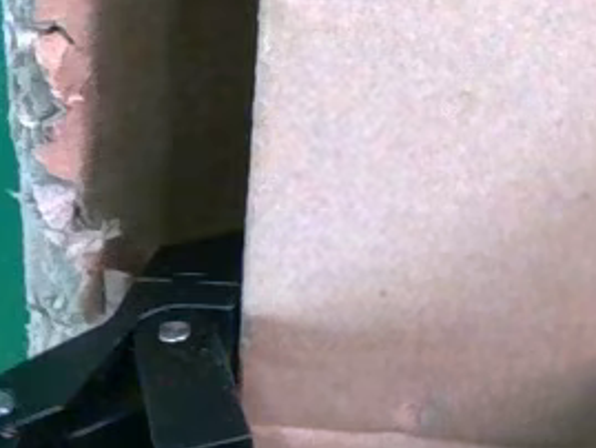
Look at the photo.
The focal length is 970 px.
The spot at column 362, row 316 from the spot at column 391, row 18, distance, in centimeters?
3.9 cm.

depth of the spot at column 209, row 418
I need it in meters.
0.110 m.

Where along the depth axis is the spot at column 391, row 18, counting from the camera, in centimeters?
12.0 cm.

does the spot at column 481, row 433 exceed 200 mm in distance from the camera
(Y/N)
N.

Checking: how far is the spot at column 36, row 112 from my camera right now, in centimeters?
13.2 cm.

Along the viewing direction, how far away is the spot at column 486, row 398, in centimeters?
12.7 cm.

